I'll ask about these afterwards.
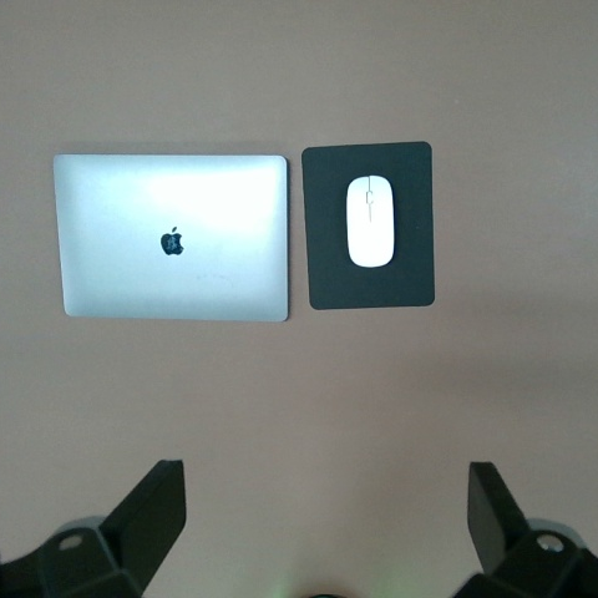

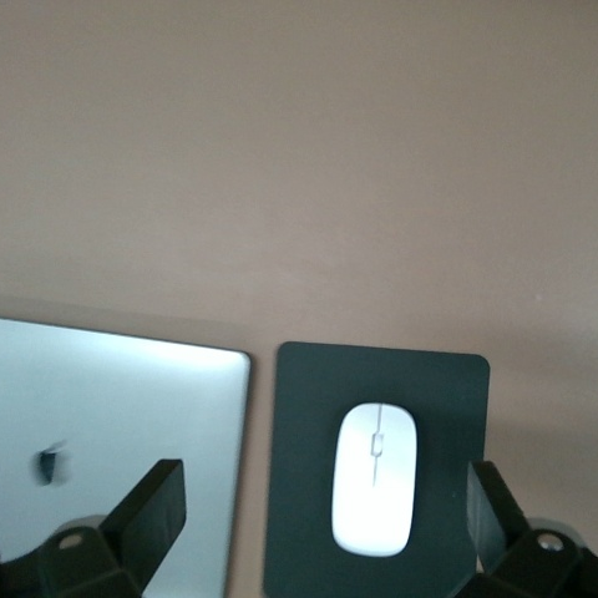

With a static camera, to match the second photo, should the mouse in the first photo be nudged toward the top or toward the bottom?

toward the bottom

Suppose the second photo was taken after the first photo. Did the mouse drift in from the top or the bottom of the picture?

the top

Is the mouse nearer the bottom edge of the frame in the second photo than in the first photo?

yes

